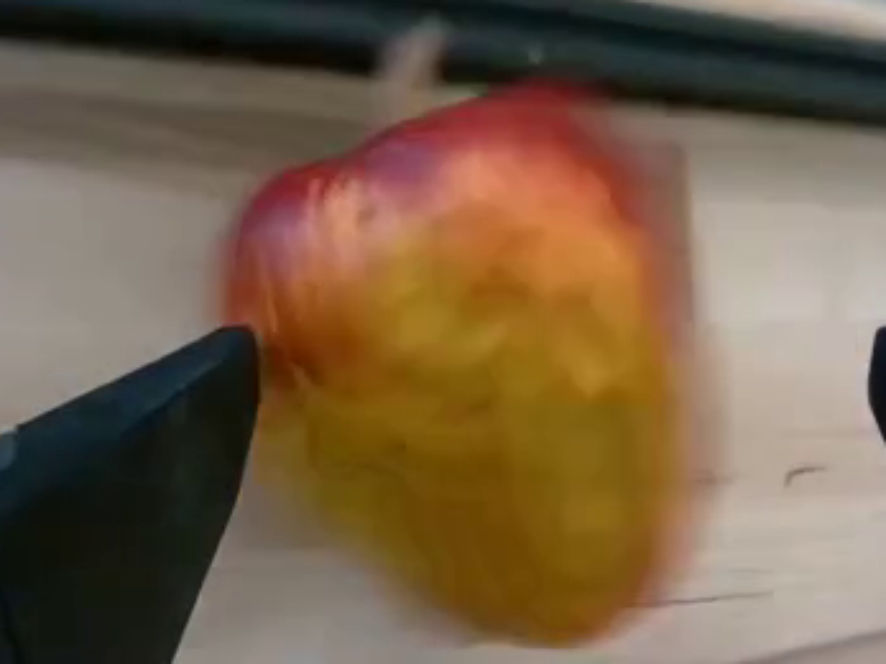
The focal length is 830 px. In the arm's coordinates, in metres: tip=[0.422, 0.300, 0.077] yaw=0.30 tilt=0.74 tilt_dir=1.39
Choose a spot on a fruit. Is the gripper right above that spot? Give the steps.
Fruit: at (468, 351)
Where the gripper would land: (410, 400)
Offset right in the image ≈ -0.006 m (measured parallel to the ground, though from here the point appears right of the landing spot)
Offset up in the image ≈ 0.003 m
Image right, in the arm's axes = (cos(yaw), sin(yaw)) = (cos(0.30), sin(0.30)) = (0.955, 0.296)
Image up, in the arm's axes = (-sin(yaw), cos(yaw)) = (-0.296, 0.955)
Move = offset right × image right + offset up × image up = -0.006 × (0.955, 0.296) + 0.003 × (-0.296, 0.955) = (-0.007, 0.001) m
Goal = tip + move = (0.422, 0.300) + (-0.007, 0.001) = (0.415, 0.301) m
Length of the move = √((-0.007)² + 0.001²) = 0.007 m
Lined up (within 0.02 m)? 0.007 < 0.02, so yes
